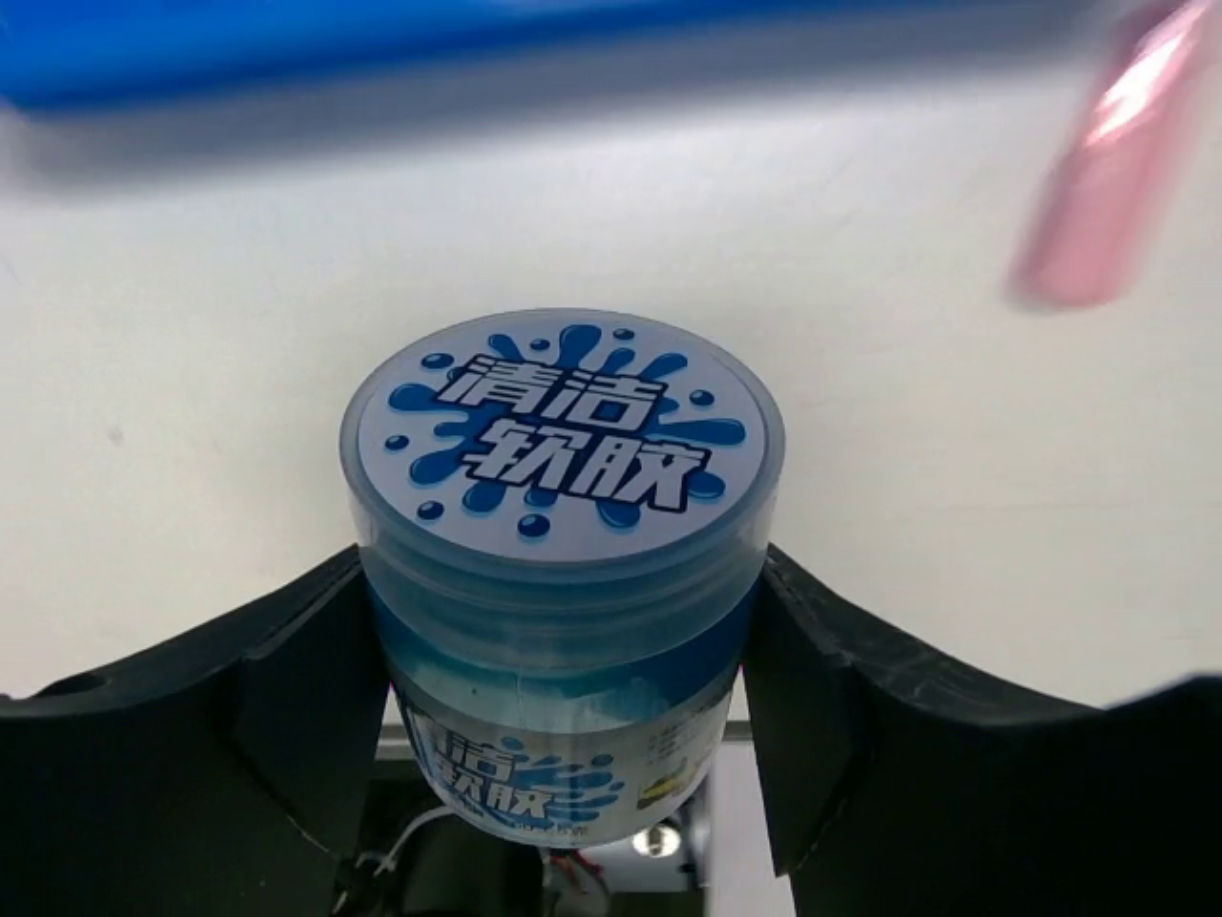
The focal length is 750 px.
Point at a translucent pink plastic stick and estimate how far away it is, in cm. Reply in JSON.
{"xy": [1104, 186], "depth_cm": 23.4}
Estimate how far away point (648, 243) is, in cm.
24.7
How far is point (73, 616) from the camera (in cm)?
31.1
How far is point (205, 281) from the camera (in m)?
0.26
